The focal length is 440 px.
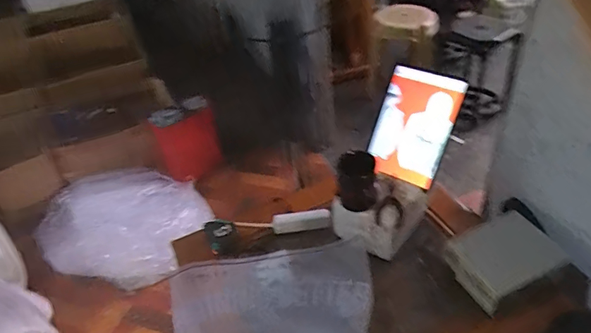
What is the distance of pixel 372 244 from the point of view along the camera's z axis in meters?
0.91

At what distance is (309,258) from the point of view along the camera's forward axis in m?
0.96

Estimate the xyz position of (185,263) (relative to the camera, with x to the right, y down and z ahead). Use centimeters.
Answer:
(-24.8, 21.9, 100.3)

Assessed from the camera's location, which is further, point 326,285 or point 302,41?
point 302,41

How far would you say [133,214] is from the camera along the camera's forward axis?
163.0cm

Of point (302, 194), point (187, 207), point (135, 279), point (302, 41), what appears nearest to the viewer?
point (302, 194)

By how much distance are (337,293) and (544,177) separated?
47.4 centimetres

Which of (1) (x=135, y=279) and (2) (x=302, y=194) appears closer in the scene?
(2) (x=302, y=194)

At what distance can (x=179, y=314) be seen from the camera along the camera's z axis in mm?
924

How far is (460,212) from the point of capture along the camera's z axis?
38.60 inches

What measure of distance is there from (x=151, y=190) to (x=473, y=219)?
134.8cm

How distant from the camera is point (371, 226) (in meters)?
0.92

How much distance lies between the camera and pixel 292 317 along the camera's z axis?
86.1 cm

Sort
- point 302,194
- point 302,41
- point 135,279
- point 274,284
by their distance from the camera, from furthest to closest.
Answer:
point 302,41
point 135,279
point 302,194
point 274,284

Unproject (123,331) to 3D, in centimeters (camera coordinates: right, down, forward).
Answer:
(-60.7, 58.3, 156.2)

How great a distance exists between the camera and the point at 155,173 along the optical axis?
194.7 cm

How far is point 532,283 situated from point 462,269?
124 millimetres

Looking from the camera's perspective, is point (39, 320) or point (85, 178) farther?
point (85, 178)

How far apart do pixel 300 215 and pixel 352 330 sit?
0.29 meters

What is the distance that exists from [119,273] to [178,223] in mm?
275

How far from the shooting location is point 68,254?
5.297ft

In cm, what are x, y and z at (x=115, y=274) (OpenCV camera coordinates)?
(-65.7, 39.2, 161.5)

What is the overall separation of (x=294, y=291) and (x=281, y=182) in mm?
1192
